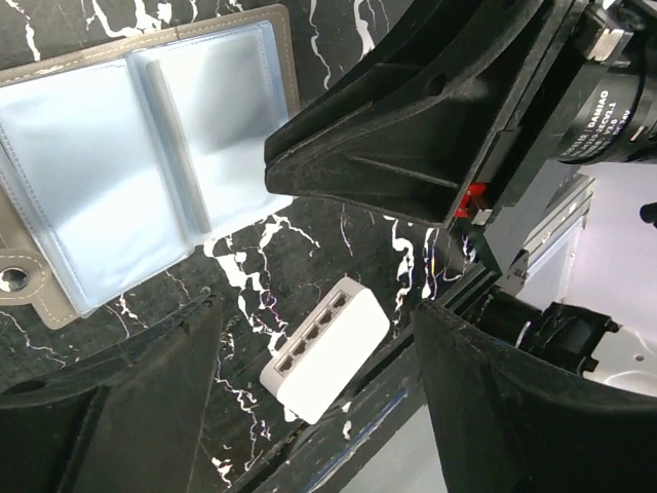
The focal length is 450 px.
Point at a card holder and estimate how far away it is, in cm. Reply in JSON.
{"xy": [102, 158], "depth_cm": 17.7}
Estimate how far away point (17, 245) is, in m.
0.170
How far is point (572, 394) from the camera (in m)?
0.067
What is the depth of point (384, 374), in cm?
45.3
